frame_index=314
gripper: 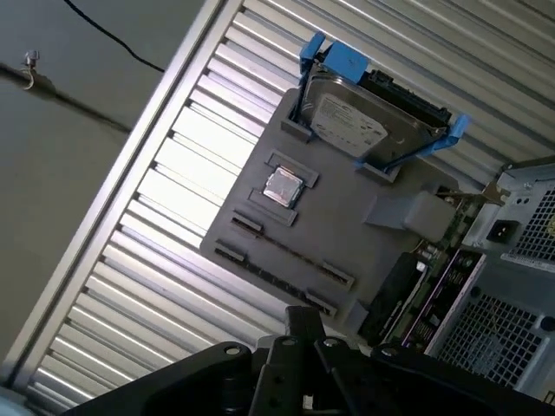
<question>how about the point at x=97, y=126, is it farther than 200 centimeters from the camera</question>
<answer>no</answer>
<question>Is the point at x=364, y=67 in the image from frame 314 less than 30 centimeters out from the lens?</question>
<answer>yes</answer>
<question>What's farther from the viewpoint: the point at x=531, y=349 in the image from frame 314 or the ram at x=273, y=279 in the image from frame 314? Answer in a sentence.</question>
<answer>The ram at x=273, y=279 in the image from frame 314 is deeper.</answer>
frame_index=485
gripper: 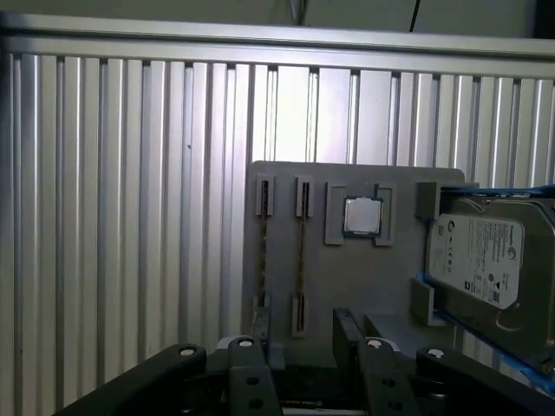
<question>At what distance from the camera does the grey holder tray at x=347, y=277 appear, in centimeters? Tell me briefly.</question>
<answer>Roughly 32.8 centimeters.</answer>
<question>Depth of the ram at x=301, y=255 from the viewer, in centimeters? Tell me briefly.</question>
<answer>Looks like 32.2 centimeters.</answer>
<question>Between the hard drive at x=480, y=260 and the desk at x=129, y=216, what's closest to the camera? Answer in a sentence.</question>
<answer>That would be the hard drive.</answer>
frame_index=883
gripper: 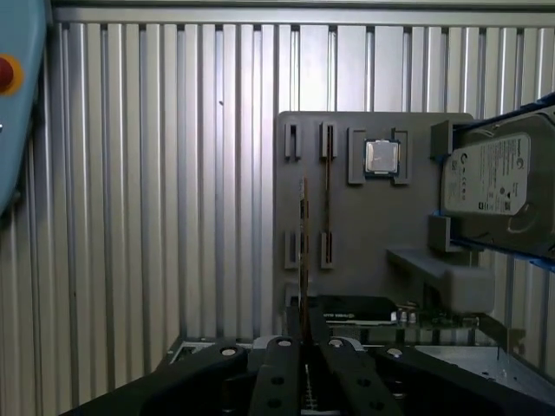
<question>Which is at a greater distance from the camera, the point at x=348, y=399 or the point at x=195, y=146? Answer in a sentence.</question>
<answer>It would be the point at x=195, y=146.</answer>
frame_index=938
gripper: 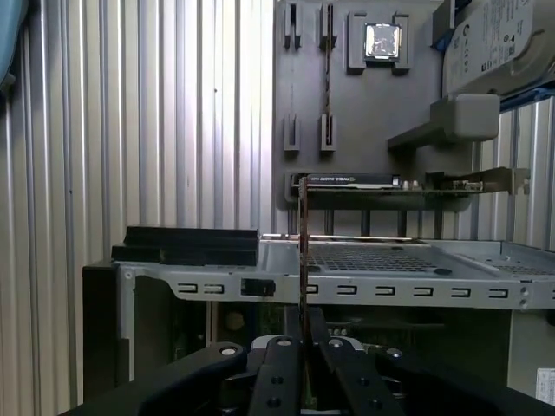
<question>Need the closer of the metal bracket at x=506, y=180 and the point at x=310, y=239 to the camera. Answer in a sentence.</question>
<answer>It looks like the metal bracket at x=506, y=180 is nearer.</answer>
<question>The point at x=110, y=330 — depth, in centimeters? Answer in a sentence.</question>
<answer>I'd estimate 19.8 centimeters.</answer>
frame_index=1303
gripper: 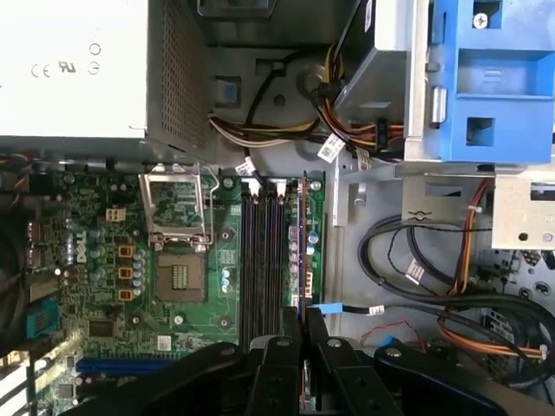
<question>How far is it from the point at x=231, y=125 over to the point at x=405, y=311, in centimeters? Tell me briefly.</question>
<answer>Around 21.8 centimeters.</answer>
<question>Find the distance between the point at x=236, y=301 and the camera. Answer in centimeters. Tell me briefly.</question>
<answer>Roughly 29.0 centimeters.</answer>
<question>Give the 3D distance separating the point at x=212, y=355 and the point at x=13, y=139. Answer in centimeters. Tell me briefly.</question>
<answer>Roughly 13.6 centimeters.</answer>
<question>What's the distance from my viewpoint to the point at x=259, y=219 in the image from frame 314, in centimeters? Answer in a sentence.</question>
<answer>That's 36.8 centimeters.</answer>
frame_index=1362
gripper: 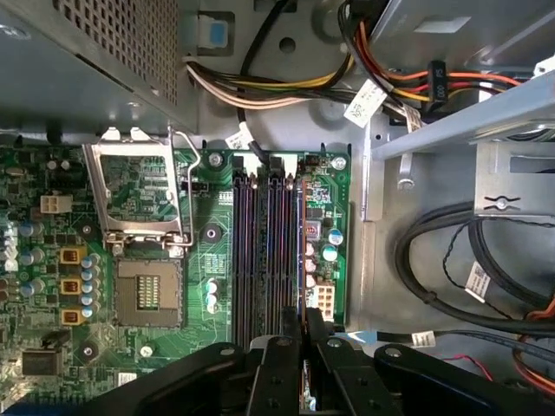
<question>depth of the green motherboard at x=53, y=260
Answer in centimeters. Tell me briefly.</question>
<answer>Roughly 20.5 centimeters from the viewpoint.</answer>
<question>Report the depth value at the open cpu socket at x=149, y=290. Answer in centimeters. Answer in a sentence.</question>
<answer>The depth is 20.5 centimeters.</answer>
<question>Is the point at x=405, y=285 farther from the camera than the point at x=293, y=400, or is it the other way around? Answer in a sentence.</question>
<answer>The point at x=405, y=285 is deeper.</answer>
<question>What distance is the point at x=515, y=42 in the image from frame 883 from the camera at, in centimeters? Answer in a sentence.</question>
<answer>The camera is 35.6 centimeters from the point at x=515, y=42 in the image from frame 883.</answer>
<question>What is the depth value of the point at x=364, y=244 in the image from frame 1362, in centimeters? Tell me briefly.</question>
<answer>Depth: 21.6 centimeters.</answer>
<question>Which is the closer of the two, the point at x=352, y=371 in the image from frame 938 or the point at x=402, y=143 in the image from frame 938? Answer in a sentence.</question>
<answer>The point at x=352, y=371 in the image from frame 938 is nearer.</answer>
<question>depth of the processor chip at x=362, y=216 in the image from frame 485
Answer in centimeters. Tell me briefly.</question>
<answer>31.4 centimeters, roughly.</answer>
